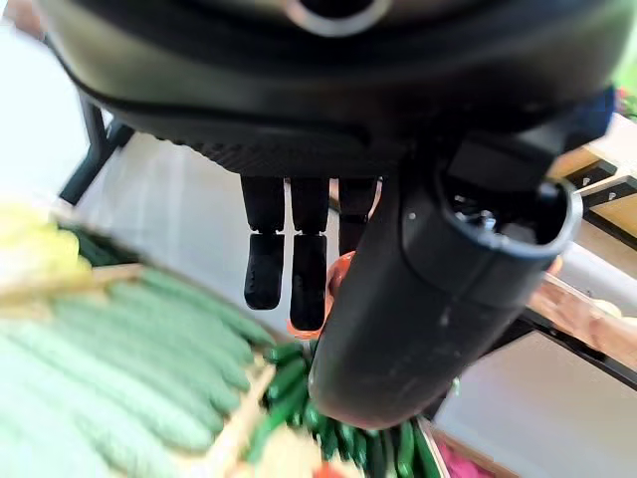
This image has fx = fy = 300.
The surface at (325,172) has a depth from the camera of 91 millimetres.
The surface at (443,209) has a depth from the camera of 50 millimetres.
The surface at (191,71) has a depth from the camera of 44 millimetres.
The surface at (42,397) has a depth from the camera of 298 millimetres.
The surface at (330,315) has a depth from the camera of 81 millimetres.
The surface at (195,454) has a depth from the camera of 344 millimetres.
